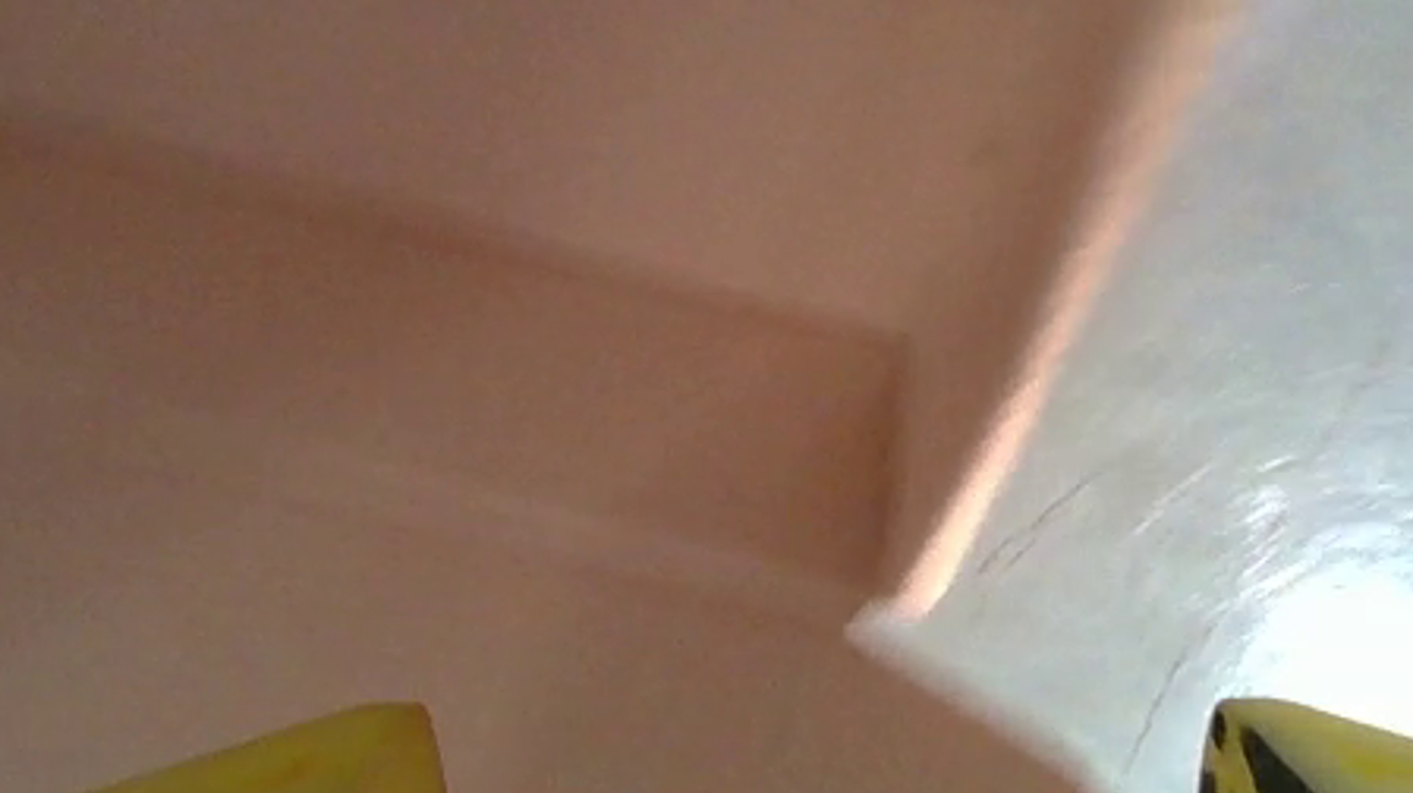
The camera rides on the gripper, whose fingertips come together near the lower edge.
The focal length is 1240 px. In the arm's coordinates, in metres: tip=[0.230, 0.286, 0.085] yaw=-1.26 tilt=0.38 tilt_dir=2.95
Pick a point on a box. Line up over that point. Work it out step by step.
Box: pixel (501, 67)
Spot straight below the gripper: (935, 132)
Error right in the picture ≈ -0.053 m
Error up in the picture ≈ 0.004 m
Picture right, in the arm's axes = (cos(yaw), sin(yaw)) = (cos(-1.26), sin(-1.26)) = (0.306, -0.952)
Picture up, in the arm's axes = (-sin(yaw), cos(yaw)) = (0.952, 0.306)
Move = error right × picture right + error up × picture up = -0.053 × (0.306, -0.952) + 0.004 × (0.952, 0.306) = (-0.012, 0.052) m
Target = tip + move = (0.230, 0.286) + (-0.012, 0.052) = (0.218, 0.338) m
Length of the move = √((-0.012)² + 0.052²) = 0.053 m
Lined up before moving (within 0.02 m)? 0.053 ≥ 0.02, so no
